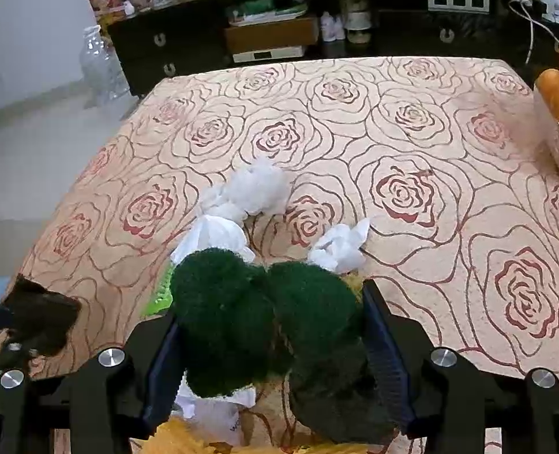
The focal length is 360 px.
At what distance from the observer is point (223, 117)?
0.47 metres

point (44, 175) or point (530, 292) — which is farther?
point (44, 175)

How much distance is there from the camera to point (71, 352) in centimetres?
24.6

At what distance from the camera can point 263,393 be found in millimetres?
211

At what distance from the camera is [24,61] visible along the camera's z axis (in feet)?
6.06

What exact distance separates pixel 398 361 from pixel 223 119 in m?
0.44

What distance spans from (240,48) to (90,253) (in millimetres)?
1226

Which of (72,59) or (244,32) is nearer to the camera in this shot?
(244,32)

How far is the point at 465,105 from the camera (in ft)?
1.31

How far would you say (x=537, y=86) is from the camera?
28.3 centimetres

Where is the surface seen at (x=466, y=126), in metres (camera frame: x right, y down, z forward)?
(0.220, -0.115, 0.366)

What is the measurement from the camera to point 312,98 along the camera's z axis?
46.2 centimetres

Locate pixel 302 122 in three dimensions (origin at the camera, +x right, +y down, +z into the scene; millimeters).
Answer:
(28, -127, 422)

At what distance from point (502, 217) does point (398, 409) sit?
10.42 inches

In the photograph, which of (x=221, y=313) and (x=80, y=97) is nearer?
(x=221, y=313)

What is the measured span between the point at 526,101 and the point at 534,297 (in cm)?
32.3

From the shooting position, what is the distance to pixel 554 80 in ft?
0.83
